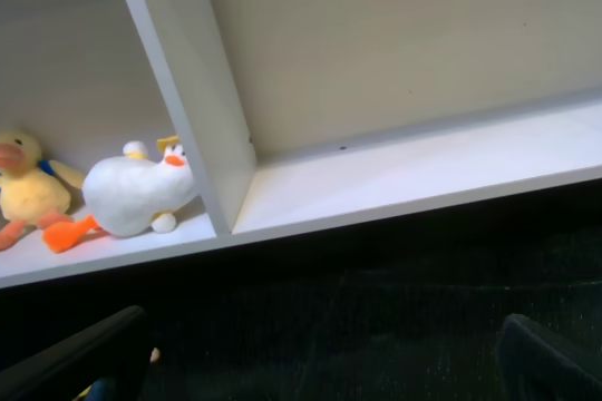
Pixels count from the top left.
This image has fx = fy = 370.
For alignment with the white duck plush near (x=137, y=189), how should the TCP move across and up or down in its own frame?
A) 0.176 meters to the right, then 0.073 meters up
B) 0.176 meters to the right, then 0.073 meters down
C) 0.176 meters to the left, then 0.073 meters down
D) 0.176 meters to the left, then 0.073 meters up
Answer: C) 0.176 meters to the left, then 0.073 meters down
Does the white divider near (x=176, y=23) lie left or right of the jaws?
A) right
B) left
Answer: B) left
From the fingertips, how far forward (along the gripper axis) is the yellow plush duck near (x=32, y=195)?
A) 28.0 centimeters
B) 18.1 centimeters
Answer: A) 28.0 centimeters
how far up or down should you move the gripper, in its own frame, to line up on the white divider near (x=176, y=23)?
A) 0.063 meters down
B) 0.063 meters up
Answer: B) 0.063 meters up
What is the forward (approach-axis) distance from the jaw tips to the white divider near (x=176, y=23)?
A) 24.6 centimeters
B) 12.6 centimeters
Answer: A) 24.6 centimeters
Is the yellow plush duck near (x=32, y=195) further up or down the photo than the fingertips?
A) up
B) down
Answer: A) up
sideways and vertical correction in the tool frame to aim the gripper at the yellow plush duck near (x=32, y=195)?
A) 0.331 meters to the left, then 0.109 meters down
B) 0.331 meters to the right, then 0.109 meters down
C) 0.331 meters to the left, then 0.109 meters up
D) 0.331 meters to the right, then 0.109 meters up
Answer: A) 0.331 meters to the left, then 0.109 meters down
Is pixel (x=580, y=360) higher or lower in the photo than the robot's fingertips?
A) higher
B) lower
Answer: B) lower
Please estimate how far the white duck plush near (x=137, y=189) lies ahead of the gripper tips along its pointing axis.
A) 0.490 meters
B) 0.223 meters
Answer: B) 0.223 meters
